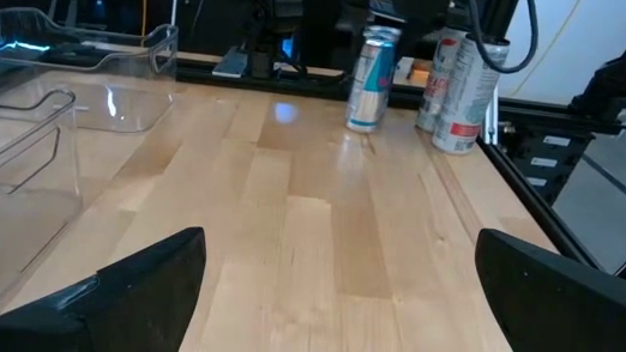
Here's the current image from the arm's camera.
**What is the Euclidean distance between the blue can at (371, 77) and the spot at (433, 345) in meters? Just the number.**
0.375

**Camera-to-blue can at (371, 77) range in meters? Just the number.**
0.555

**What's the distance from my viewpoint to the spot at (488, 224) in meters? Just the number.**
0.434

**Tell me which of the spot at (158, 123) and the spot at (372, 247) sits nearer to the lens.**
spot at (372, 247)

